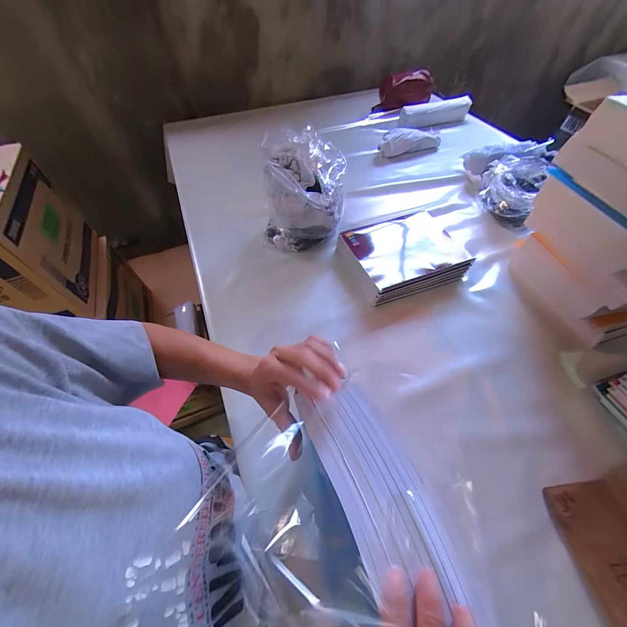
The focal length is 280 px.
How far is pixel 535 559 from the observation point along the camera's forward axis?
0.368 meters

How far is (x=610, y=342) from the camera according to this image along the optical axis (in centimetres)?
54.2

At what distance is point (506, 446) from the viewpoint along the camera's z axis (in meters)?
0.453

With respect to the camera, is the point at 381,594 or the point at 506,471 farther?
the point at 506,471

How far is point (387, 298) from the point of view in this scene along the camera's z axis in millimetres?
604

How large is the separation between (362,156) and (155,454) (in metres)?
1.015

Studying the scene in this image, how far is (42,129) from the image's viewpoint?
1.067 meters

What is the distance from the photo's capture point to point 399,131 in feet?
3.130

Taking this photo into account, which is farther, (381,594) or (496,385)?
(496,385)

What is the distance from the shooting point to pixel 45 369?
210 mm

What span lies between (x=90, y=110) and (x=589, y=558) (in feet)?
5.639

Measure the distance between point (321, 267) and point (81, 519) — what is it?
595mm

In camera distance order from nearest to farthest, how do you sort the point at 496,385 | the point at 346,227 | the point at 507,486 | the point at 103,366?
the point at 103,366 < the point at 507,486 < the point at 496,385 < the point at 346,227

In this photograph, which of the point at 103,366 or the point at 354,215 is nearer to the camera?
the point at 103,366

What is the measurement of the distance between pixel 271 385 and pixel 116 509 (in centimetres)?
13.8

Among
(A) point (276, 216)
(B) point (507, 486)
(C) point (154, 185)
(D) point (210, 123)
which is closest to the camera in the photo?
(B) point (507, 486)

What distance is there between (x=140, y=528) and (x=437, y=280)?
64.0cm

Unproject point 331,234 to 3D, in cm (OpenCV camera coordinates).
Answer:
(4.4, -19.6, 68.0)

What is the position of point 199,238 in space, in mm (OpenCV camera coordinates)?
(-489, -323, 1187)

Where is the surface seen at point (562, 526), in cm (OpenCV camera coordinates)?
(34.8, 29.7, 38.5)

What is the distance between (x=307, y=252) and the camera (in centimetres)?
69.9

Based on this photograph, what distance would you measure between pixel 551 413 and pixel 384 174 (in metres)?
0.795

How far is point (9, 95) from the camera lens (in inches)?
38.63
